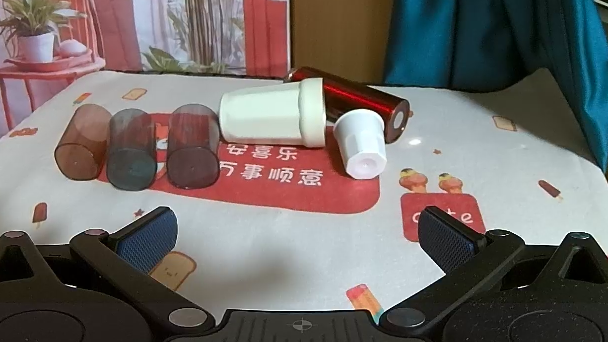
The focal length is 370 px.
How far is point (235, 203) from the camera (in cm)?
40.3
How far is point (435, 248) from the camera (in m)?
0.112
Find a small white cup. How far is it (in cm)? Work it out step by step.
Pixel: (361, 142)
Edges: (356, 109), (362, 179)
Span in pixels = √((362 - 356)² + (179 - 109)²) = 70 px
Actual span ≈ 8.5 cm
Distance = focal length × actual span / span in pixels = 370 × 8.5 / 70 = 44.9 cm
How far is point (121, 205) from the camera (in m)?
0.388
